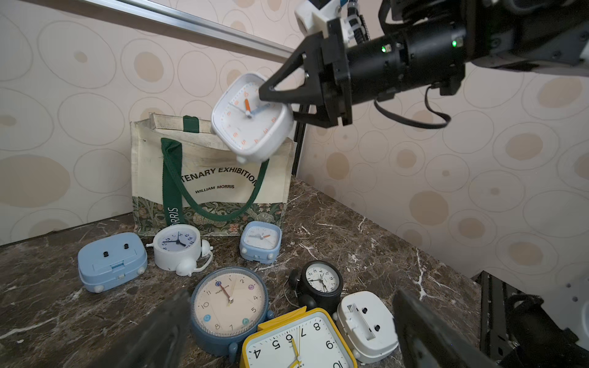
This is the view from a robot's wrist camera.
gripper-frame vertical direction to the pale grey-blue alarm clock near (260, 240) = down
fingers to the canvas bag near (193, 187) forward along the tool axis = 30.3 cm
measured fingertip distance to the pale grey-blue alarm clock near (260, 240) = 39.0 cm
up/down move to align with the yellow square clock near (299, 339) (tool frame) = down: 24.7 cm
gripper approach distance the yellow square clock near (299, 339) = 11.5 cm
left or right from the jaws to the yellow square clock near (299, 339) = right
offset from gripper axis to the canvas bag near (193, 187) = left: 19.7 cm / down: 10.4 cm
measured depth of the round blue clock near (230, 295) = 34.8 cm
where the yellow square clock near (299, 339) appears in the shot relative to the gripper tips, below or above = below
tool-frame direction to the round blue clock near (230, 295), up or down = down
